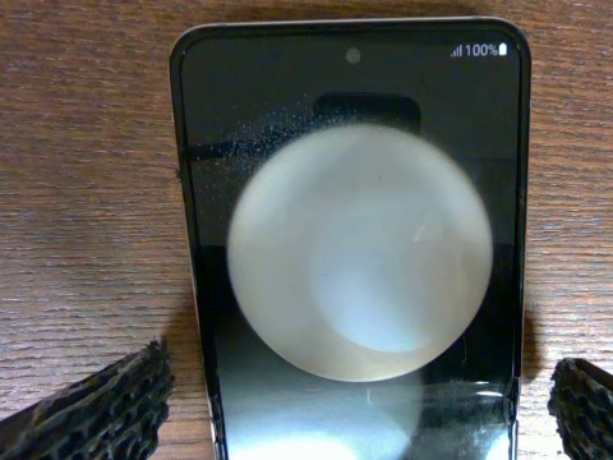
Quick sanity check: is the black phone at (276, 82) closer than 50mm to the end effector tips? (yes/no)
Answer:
No.
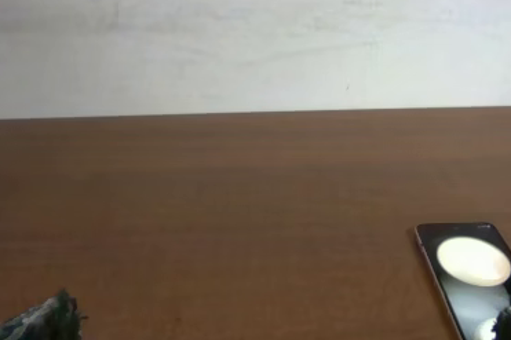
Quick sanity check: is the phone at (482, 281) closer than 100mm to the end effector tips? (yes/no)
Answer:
No.
